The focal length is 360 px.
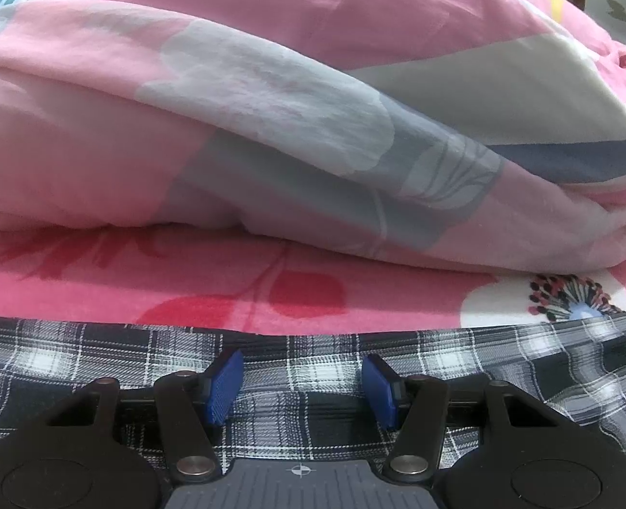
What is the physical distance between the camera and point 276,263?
231 millimetres

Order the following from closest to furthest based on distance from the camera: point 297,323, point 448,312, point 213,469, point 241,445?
point 213,469 → point 241,445 → point 297,323 → point 448,312

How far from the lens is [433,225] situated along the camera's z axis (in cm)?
19.7

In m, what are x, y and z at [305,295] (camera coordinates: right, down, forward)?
(-0.005, 0.024, 0.209)

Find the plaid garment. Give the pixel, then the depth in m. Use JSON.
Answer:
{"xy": [301, 349], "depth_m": 0.160}

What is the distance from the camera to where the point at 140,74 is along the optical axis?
0.14m

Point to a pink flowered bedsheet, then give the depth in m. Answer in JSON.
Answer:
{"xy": [214, 267], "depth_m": 0.218}

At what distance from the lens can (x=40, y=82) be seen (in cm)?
13.4

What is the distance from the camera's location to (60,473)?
47mm

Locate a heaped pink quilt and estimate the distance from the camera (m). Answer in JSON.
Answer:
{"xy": [253, 117], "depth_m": 0.153}

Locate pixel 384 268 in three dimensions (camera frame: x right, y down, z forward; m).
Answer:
(0.048, 0.009, 0.240)

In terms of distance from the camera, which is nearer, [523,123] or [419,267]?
[523,123]

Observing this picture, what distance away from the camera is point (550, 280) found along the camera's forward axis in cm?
26.1

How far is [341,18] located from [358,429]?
0.18 meters

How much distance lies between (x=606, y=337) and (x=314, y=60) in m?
0.27

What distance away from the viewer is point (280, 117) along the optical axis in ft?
0.51

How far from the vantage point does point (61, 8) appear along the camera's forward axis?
0.13 metres

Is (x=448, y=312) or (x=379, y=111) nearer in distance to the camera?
(x=379, y=111)

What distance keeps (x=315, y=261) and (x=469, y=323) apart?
0.11 m
